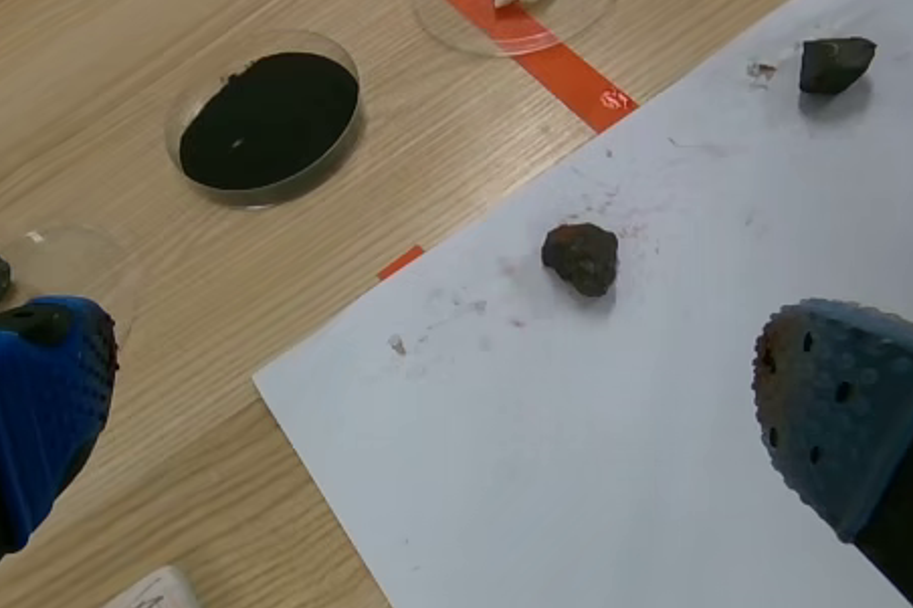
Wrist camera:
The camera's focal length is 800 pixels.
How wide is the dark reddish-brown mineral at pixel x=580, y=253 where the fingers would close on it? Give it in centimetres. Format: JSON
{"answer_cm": 2.6}
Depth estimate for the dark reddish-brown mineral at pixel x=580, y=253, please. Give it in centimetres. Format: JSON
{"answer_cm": 26.8}
